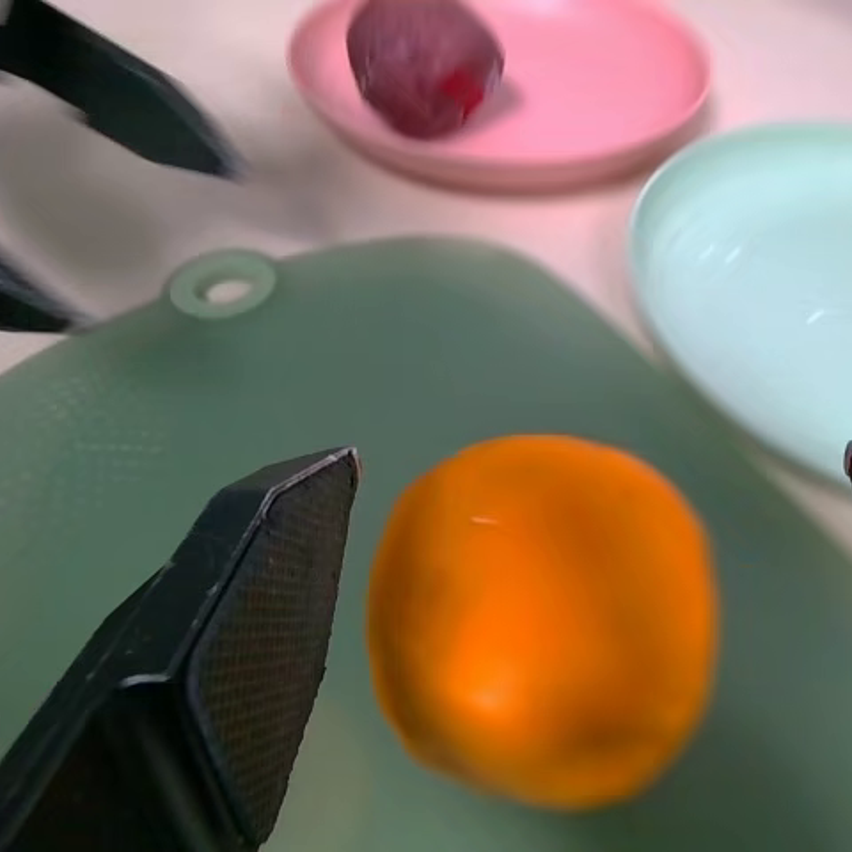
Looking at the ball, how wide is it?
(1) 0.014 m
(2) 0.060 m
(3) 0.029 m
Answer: 2
